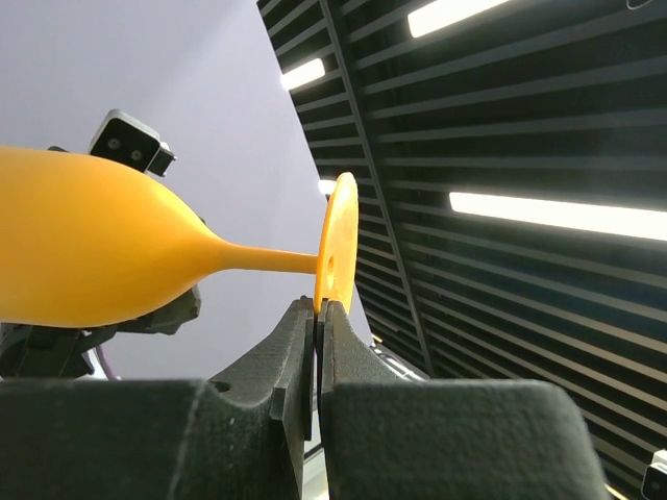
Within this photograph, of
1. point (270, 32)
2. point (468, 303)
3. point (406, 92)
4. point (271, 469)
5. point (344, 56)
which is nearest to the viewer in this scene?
point (271, 469)

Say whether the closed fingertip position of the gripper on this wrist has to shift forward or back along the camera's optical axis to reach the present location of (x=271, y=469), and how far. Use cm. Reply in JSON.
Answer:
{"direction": "back", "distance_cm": 8.6}

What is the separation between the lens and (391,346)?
3.714 m

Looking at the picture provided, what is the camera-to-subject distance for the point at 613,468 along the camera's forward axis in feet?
7.319

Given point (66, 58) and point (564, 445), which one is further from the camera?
point (66, 58)

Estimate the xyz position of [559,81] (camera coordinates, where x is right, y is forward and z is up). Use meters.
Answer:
(0.837, 1.522, 0.653)

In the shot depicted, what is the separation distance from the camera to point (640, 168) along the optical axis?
1470 millimetres

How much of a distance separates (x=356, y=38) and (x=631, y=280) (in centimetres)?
185.7

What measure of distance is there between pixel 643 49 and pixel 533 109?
1.406 feet

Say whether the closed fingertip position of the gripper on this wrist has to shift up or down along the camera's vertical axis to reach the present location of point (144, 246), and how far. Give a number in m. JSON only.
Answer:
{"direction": "up", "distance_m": 0.022}

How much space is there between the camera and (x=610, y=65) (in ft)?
4.615

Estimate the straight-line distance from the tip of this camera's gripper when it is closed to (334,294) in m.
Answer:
0.010

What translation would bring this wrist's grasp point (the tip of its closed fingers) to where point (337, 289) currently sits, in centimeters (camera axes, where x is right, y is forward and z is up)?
(0.7, 1.6, 0.5)

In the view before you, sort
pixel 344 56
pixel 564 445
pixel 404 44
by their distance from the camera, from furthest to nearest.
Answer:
pixel 344 56, pixel 404 44, pixel 564 445

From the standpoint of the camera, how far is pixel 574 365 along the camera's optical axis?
214.4cm

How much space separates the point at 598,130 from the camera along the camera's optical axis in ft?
5.055

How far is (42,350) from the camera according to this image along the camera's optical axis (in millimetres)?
338

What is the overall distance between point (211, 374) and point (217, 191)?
0.374 meters

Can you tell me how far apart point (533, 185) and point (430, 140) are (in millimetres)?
625

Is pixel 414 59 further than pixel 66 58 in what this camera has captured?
Yes

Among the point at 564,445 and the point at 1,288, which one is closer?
the point at 564,445

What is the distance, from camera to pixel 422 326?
3.148 m

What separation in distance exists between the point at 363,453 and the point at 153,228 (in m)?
0.150

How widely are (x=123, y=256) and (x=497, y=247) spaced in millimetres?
2246

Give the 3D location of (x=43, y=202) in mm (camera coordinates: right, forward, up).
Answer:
(-105, 144, 19)

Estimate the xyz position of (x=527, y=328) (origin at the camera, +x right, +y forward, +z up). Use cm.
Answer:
(109.1, 232.1, -42.1)

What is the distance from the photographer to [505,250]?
2173mm
